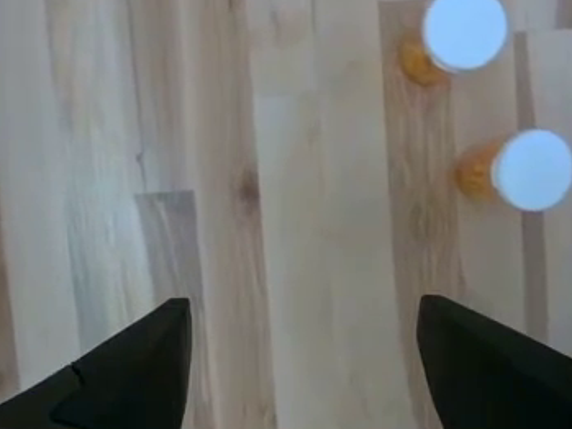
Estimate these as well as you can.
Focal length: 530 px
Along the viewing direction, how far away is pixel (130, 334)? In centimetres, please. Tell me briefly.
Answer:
Pixel (130, 334) appears at a camera distance of 8.5 cm.
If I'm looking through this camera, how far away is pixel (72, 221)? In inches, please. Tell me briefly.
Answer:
Measured from the camera, pixel (72, 221) is 13.8 in away.
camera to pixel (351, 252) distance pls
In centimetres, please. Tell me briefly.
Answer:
From where the picture was taken, pixel (351, 252) is about 36.6 cm away.
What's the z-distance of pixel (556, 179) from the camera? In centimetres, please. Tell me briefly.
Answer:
Pixel (556, 179) sits 30.3 cm from the camera.
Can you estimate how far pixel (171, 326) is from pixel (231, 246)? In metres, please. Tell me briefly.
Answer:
From pixel (231, 246) to pixel (171, 326) it is 0.272 m.
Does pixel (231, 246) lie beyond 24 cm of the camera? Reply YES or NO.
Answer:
YES.
